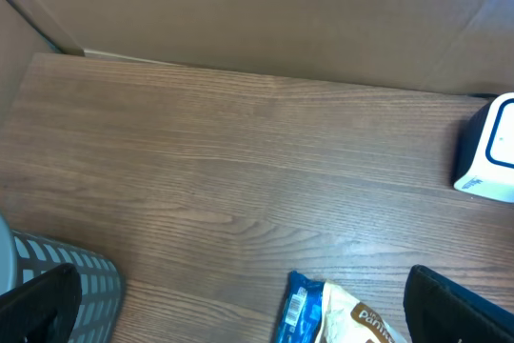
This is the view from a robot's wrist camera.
In the photo, does the pale pouch appear to the left of the hand? Answer yes or no.
No.
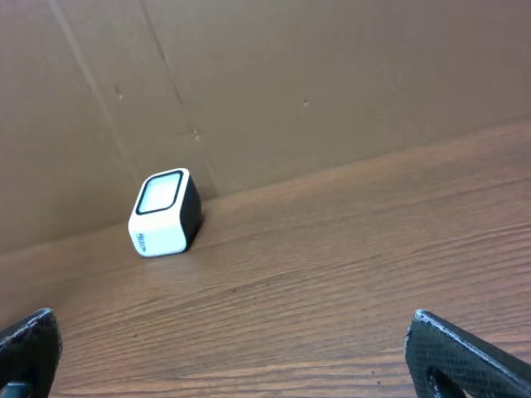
In the photo, does the white barcode scanner appear to the left of the hand? Answer yes or no.
Yes.
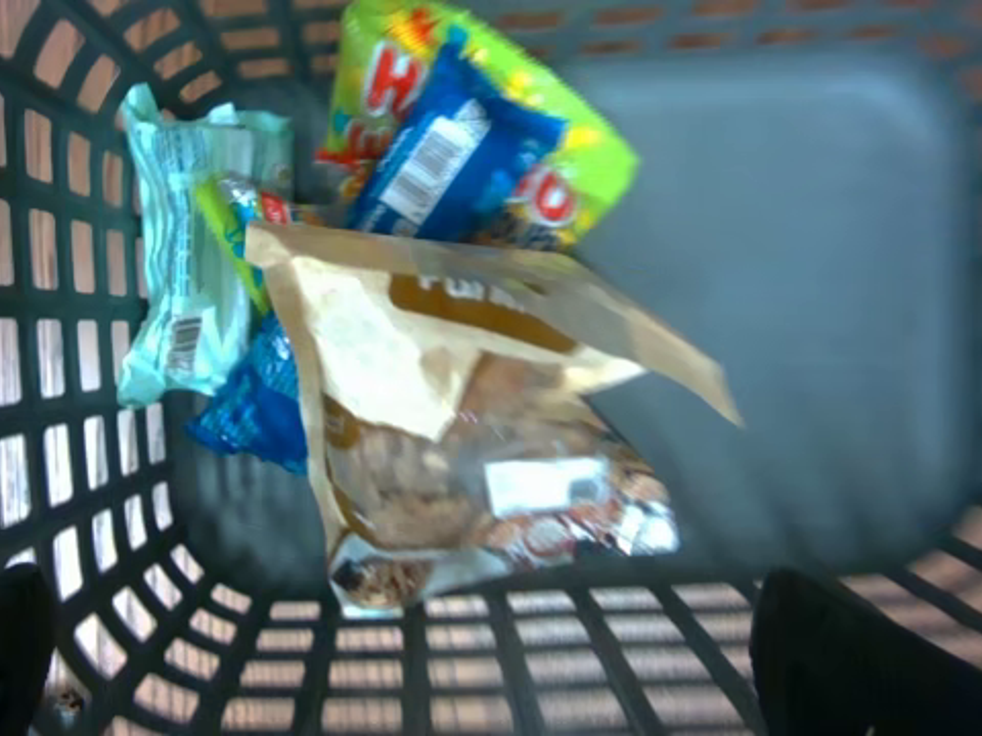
In the photo, does the pale green packet appear to the left of the hand? Answer yes or no.
Yes.
